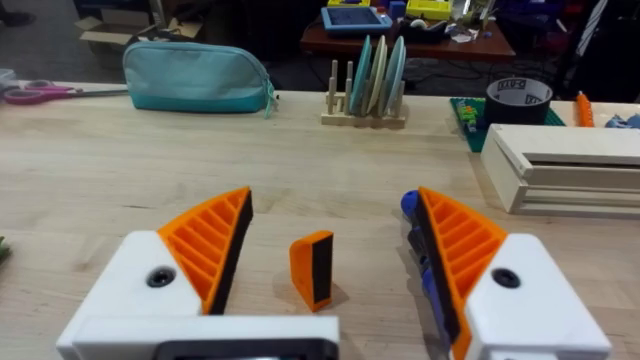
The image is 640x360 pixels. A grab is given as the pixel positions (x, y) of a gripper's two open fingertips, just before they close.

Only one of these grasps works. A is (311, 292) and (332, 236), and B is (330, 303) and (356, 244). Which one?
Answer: A

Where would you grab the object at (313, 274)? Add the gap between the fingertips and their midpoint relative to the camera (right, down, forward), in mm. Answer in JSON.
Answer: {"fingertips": [[278, 255], [346, 258]], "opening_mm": 54, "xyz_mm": [-9, 66, 289]}

